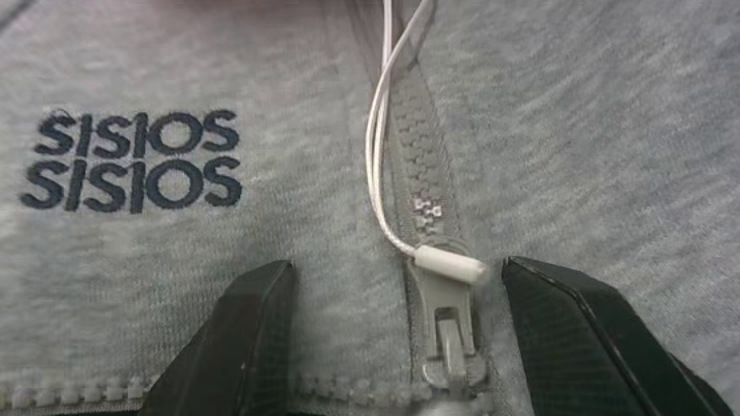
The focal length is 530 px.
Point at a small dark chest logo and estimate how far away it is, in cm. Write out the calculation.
Location: (99, 172)
Edges: (36, 162), (237, 160)
Size in pixels = sqrt((237 - 36)**2 + (162 - 160)**2) = 201 px
True size ~ 4.3 cm
Depth = focal length * true size / size in pixels = 530 * 4.3 / 201 = 11.3 cm
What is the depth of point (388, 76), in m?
0.121
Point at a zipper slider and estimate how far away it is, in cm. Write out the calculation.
Location: (455, 366)
Edges: (442, 276), (457, 395)
Size in pixels = sqrt((457 - 442)**2 + (395 - 276)**2) = 120 px
True size ~ 2.2 cm
Depth = focal length * true size / size in pixels = 530 * 2.2 / 120 = 9.7 cm
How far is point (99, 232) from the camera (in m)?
0.103
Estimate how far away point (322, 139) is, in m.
0.115
